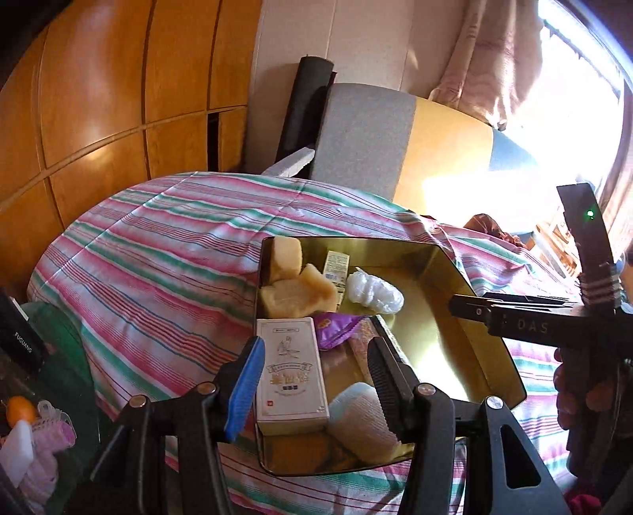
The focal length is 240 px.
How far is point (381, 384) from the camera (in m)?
0.09
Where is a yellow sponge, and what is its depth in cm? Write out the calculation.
Location: (287, 256)
Endpoints: (270, 259), (302, 262)
Size in pixels = sqrt((302 - 270)**2 + (262 - 259)**2) = 32 px
Real size ~ 3.6 cm
Distance = focal length * real size / size in pixels = 240 * 3.6 / 32 = 27.0 cm
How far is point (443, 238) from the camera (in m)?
0.45
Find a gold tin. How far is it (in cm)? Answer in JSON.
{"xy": [451, 353], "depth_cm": 26.6}
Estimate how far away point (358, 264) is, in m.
0.37
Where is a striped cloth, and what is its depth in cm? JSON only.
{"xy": [154, 274], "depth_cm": 30.5}
